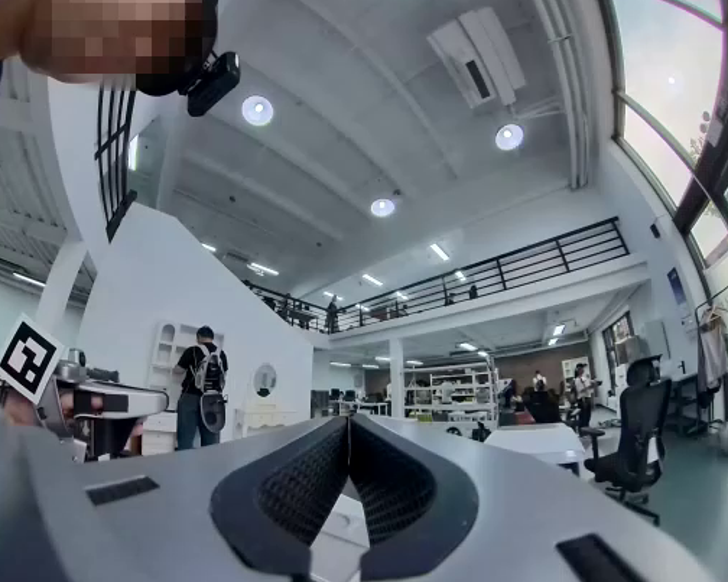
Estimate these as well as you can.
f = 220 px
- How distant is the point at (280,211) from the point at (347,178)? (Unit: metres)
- 2.342 m
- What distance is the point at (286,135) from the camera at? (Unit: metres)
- 4.374 m
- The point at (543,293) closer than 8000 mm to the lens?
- yes
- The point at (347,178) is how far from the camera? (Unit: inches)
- 219.1 in
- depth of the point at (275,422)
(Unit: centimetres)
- 298.1 cm
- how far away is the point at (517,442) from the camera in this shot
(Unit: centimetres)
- 118.4 cm
